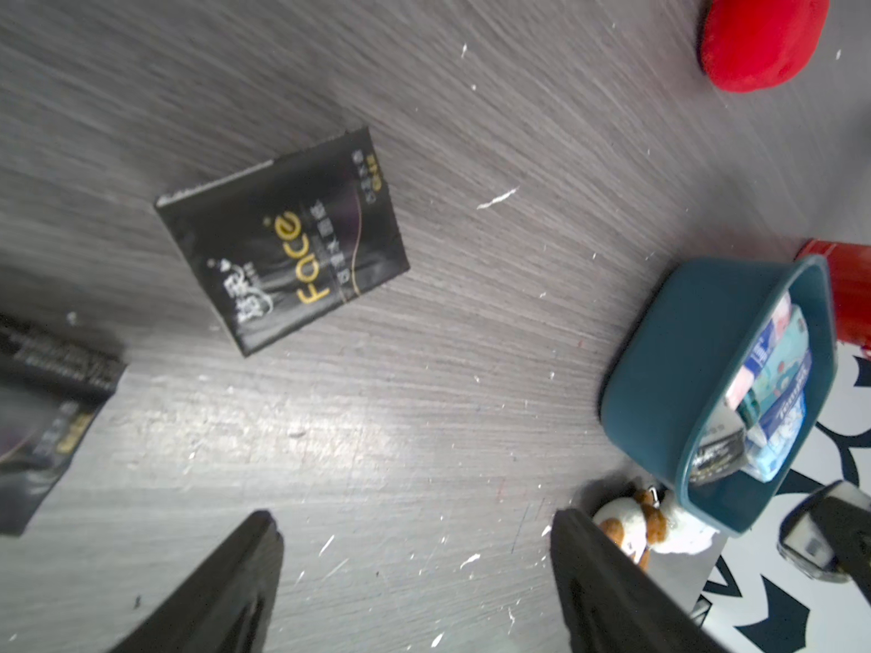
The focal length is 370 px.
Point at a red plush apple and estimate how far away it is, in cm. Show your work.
Position in the image: (761, 35)
Opposite edges: (702, 46), (816, 46)
Span in pixels = 816 − 702 = 114 px
Actual span ≈ 5.8 cm
Distance from the camera = focal length × actual span ÷ span in pixels = 370 × 5.8 ÷ 114 = 18.8 cm
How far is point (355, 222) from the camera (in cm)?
11.6
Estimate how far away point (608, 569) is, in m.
0.073
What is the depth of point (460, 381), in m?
0.191
